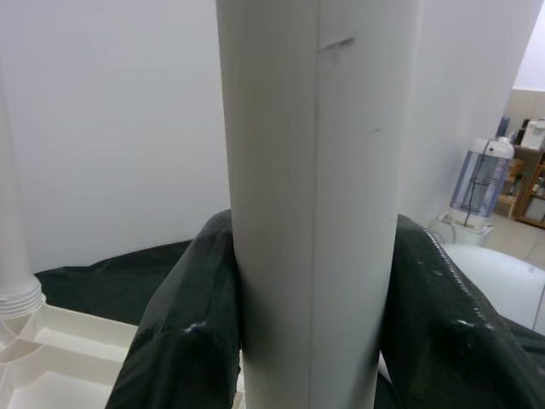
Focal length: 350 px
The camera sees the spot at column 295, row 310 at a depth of 0.064 meters.
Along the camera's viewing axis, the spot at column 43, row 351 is 0.342 meters out.
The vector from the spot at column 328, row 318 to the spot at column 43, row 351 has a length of 0.390 meters.
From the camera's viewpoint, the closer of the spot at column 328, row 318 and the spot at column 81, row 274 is the spot at column 328, row 318.
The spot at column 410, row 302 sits 0.062 meters from the camera.
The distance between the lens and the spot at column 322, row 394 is 0.071 meters.
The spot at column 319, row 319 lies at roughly 0.063 meters from the camera.
